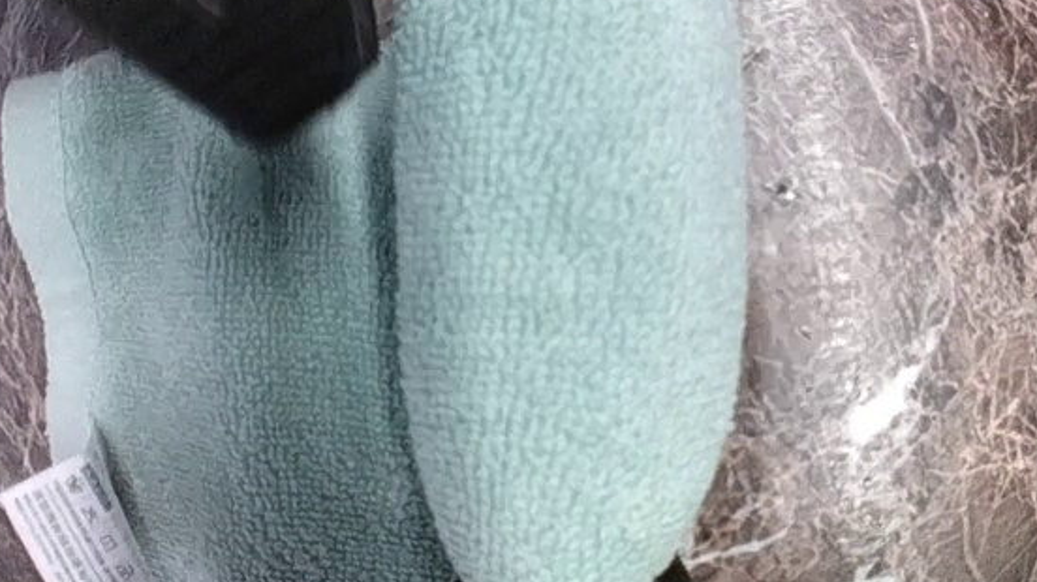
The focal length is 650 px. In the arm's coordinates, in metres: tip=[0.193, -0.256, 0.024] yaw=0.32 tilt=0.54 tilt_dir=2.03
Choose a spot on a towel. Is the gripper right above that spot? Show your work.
Towel: pixel (378, 348)
Going straight down, the gripper lands at: (572, 540)
Offset right in the image ≈ -0.031 m
Offset up in the image ≈ 0.031 m
Image right, in the arm's axes = (cos(yaw), sin(yaw)) = (cos(0.32), sin(0.32)) = (0.949, 0.315)
Image up, in the arm's axes = (-sin(yaw), cos(yaw)) = (-0.315, 0.949)
Move = offset right × image right + offset up × image up = -0.031 × (0.949, 0.315) + 0.031 × (-0.315, 0.949) = (-0.039, 0.020) m
Target = tip + move = (0.193, -0.256) + (-0.039, 0.020) = (0.154, -0.236) m
Length of the move = √((-0.039)² + 0.020²) = 0.044 m
Lined up (within 0.02 m)? 0.044 ≥ 0.02, so no
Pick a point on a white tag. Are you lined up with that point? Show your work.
White tag: pixel (66, 511)
Going straight down, the gripper lands at: (572, 540)
Offset right in the image ≈ -0.111 m
Offset up in the image ≈ -0.012 m, after correcting for the viewing angle (in raw pixels, the point is above the landing spot)
Image right, in the arm's axes = (cos(yaw), sin(yaw)) = (cos(0.32), sin(0.32)) = (0.949, 0.315)
Image up, in the arm's axes = (-sin(yaw), cos(yaw)) = (-0.315, 0.949)
Move = offset right × image right + offset up × image up = -0.111 × (0.949, 0.315) + (-0.012) × (-0.315, 0.949) = (-0.102, -0.046) m
Target = tip + move = (0.193, -0.256) + (-0.102, -0.046) = (0.091, -0.302) m
Length of the move = √((-0.102)² + (-0.046)²) = 0.112 m
Lined up (within 0.02 m)? 0.112 ≥ 0.02, so no
